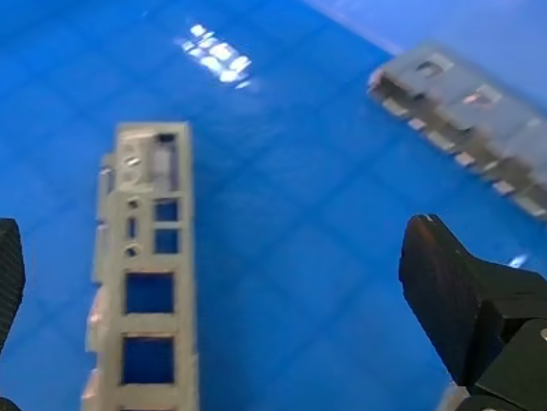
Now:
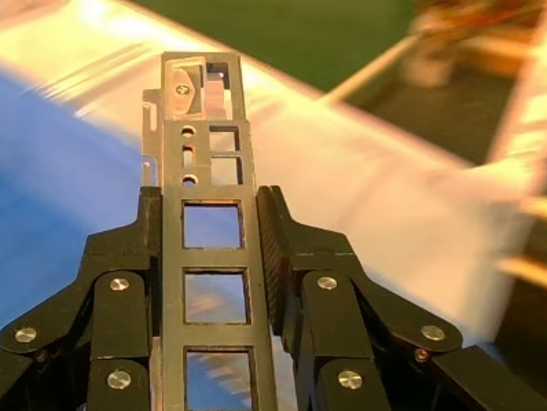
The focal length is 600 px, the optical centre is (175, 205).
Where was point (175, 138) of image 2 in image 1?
moved
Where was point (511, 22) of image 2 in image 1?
out of view
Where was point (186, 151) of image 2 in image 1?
moved
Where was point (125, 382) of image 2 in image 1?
on the gripper
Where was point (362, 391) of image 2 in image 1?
on the gripper
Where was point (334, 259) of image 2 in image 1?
on the gripper
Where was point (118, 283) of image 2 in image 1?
on the gripper
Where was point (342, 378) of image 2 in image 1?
on the gripper
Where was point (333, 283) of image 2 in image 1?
on the gripper
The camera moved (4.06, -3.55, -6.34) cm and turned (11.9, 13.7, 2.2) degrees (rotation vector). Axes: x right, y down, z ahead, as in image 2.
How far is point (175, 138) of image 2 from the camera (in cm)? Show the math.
In image 1: it moved, so can't triangulate
Estimated depth ≈ 16.9 cm
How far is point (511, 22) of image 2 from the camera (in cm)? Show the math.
In image 1: out of view, so can't triangulate
Estimated depth ≈ 144.7 cm
